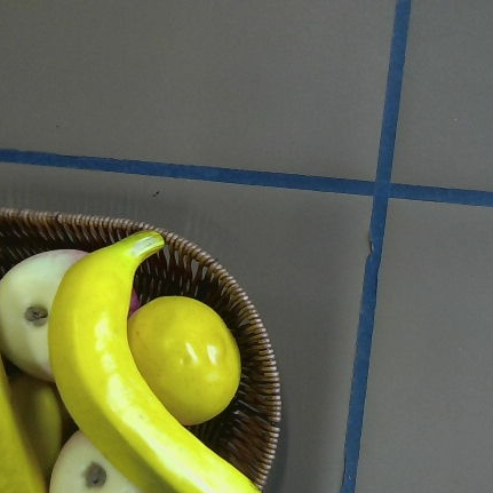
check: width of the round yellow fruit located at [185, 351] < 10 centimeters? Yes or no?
yes
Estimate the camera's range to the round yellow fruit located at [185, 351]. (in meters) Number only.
0.290
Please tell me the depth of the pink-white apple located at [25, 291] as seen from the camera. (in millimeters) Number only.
303
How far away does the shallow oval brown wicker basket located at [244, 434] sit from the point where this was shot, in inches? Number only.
13.4
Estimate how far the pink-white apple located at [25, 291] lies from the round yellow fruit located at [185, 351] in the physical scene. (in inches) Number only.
4.0
